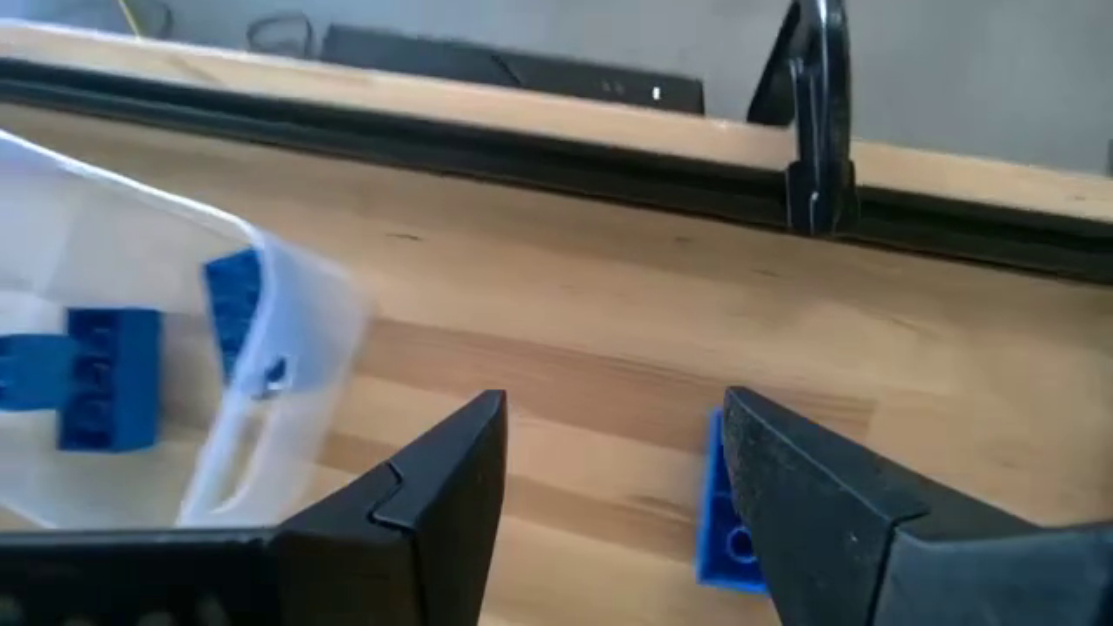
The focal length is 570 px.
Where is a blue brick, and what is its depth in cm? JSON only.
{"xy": [37, 355], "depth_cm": 23.9}
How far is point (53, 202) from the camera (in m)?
0.293
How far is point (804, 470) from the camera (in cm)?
7.4
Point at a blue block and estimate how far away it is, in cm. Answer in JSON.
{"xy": [110, 411], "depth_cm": 24.6}
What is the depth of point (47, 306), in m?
0.288
